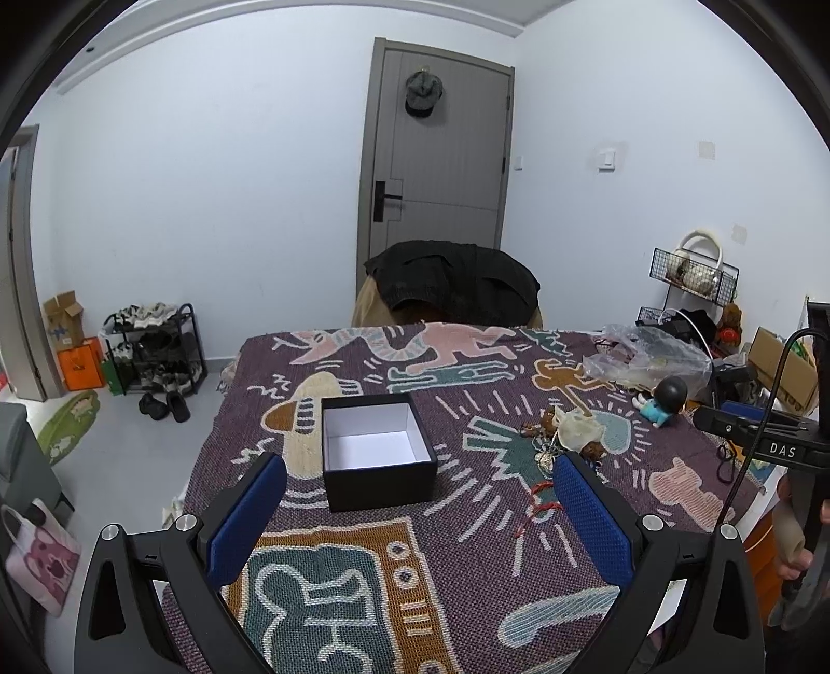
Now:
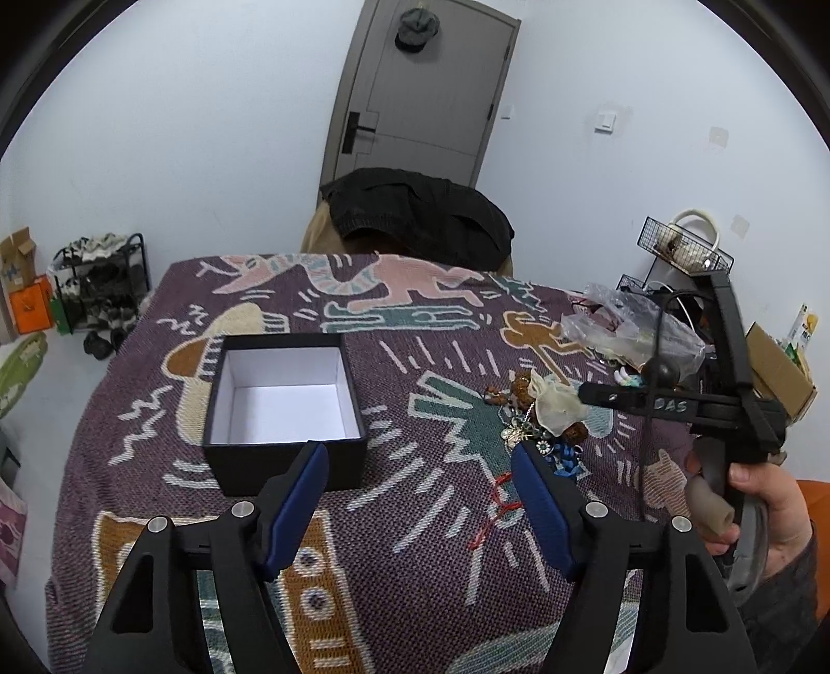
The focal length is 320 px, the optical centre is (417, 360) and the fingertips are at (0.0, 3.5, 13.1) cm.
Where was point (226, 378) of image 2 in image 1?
[324, 430]
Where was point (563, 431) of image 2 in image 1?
[581, 449]
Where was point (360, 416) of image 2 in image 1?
[431, 448]
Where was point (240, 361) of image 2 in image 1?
[333, 417]
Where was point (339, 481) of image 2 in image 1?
[417, 497]
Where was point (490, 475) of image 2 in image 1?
[527, 487]
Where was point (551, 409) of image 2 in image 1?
[570, 434]
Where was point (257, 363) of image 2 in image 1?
[346, 418]
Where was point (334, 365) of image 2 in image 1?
[404, 416]
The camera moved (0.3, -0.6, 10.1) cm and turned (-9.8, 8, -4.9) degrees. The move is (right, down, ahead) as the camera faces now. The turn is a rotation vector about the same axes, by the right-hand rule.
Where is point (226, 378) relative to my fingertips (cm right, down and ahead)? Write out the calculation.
Same point in image 1: (324, 430)
Lens distortion: too large to triangulate
Depth by eye: about 22.5 cm
Right of the camera: about -15.5 cm
Down from the camera: about 1.4 cm
Offset = (right, down, depth) - fingertips = (-15.5, 1.4, 22.5) - (0.0, 3.5, 13.1) = (-15.5, -2.1, 9.4) cm
Would the fingertips close on that exact spot? no
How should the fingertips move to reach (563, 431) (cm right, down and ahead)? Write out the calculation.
Same point in image 1: (581, 449)
Lens distortion: too large to triangulate
Depth by eye: about 26.7 cm
Right of the camera: about 13.4 cm
Down from the camera: about 6.4 cm
Offset = (right, down, depth) - fingertips = (13.4, 6.4, 26.7) - (0.0, 3.5, 13.1) = (13.4, 2.9, 13.6) cm
Would the fingertips close on that exact spot? no
